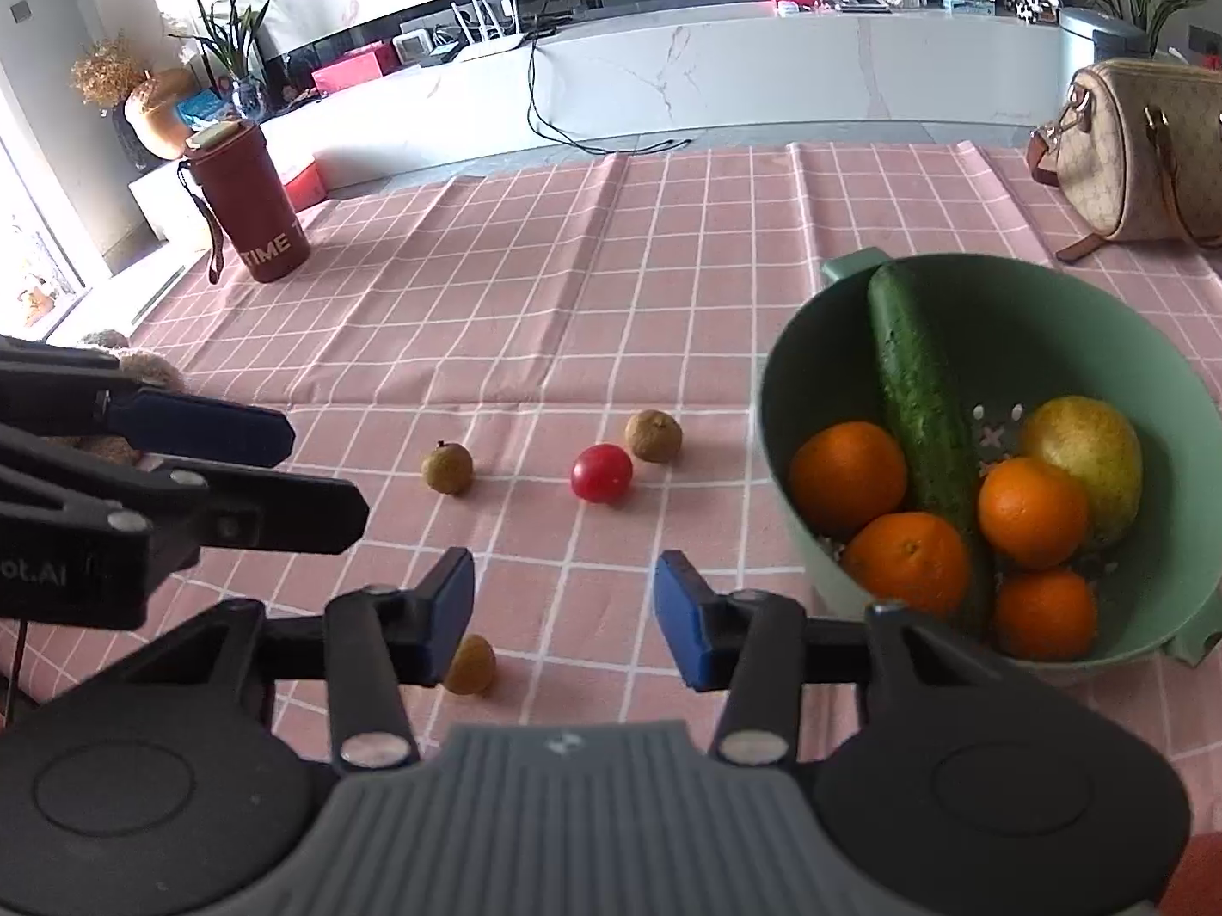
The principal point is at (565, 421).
Assuming the axes x right, y up, z backward, what is the location of the cucumber in cm relative to the camera?
Answer: (13.3, -0.3, -21.3)
